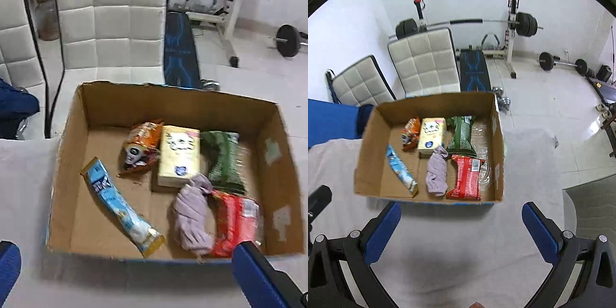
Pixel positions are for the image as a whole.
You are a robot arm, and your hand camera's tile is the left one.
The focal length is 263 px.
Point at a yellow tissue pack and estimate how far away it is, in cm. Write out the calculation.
Pixel: (179, 154)
Endpoints: (177, 188), (183, 127)
Size in pixels = √((183 - 177)² + (188 - 127)²) = 61 px
Real size ≈ 9.9 cm
Depth = focal length × real size / size in pixels = 263 × 9.9 / 61 = 42.7 cm
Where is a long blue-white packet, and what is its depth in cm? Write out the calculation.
Pixel: (120, 208)
Endpoints: (87, 165), (155, 249)
Size in pixels = √((155 - 87)² + (249 - 165)²) = 108 px
Real size ≈ 16.7 cm
Depth = focal length × real size / size in pixels = 263 × 16.7 / 108 = 40.7 cm
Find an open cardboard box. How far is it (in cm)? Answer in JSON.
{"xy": [75, 150], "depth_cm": 39.7}
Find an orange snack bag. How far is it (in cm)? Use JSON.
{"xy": [140, 145], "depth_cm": 39.5}
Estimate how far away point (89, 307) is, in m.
0.338
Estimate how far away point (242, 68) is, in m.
1.645
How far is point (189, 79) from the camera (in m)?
1.365
